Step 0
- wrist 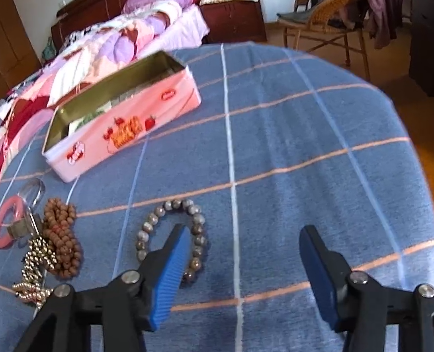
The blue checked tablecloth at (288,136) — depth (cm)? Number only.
19.5
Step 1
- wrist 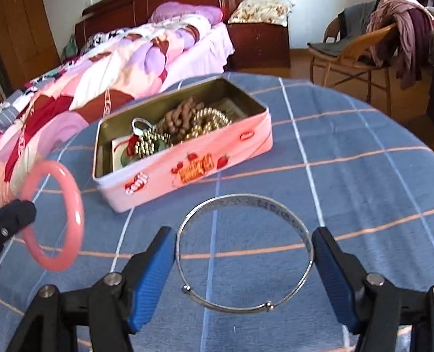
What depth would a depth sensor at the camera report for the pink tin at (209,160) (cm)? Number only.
25.0
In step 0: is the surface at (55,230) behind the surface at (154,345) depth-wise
yes
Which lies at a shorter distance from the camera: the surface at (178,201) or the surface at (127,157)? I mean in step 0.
surface at (178,201)
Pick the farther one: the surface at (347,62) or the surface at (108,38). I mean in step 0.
surface at (347,62)
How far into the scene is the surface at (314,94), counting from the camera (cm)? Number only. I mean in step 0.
21.9
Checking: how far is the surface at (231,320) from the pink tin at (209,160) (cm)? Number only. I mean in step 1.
15.6
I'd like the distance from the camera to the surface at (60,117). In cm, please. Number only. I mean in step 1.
61.5
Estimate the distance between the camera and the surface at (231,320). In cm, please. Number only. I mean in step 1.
14.7
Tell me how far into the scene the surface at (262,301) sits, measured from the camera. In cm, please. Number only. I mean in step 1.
15.2
